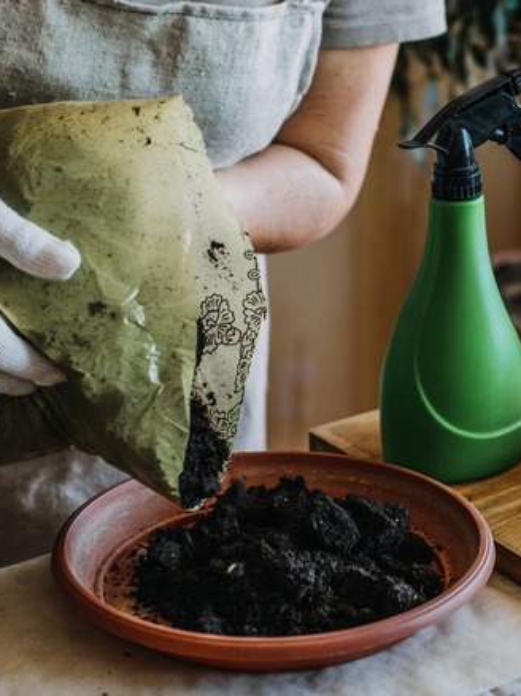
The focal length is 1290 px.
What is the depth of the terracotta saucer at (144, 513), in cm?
101.7
